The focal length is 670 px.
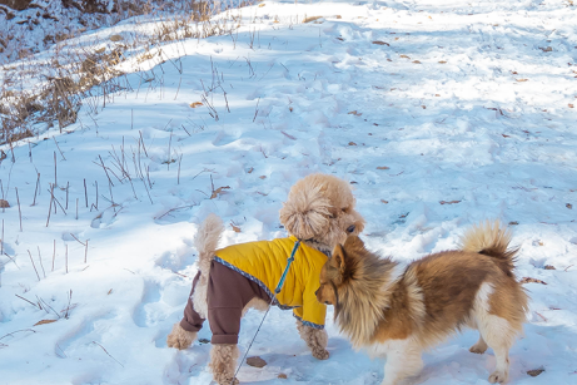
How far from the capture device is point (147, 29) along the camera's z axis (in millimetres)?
13068

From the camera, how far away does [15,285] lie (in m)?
4.66

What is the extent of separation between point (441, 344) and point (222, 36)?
23.8 feet

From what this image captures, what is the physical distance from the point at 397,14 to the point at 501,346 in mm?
9121

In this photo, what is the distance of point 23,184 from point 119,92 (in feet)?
8.68

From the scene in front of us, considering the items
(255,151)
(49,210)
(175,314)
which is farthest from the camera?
(255,151)

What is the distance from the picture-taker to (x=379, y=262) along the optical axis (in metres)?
3.77

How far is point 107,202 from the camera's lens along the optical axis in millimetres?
5743

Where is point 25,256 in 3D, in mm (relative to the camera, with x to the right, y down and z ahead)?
(-1822, 437, 4957)

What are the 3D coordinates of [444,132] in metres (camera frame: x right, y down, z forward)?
(1.70, -0.65, 7.04)

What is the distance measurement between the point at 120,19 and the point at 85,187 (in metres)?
11.6

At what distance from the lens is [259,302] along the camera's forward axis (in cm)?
399

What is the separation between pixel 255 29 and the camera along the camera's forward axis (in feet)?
34.9

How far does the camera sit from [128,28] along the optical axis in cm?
1371

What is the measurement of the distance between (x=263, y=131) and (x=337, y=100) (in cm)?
133

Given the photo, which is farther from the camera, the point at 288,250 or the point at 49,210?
the point at 49,210

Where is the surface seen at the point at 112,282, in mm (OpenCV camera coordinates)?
(-1163, 595, 4674)

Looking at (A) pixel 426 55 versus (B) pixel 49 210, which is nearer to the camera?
(B) pixel 49 210

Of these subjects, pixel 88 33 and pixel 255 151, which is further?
pixel 88 33

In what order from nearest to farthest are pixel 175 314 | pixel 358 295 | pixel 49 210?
1. pixel 358 295
2. pixel 175 314
3. pixel 49 210

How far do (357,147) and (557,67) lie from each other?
3978mm

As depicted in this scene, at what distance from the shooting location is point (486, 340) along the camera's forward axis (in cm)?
369

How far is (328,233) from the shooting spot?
389 centimetres
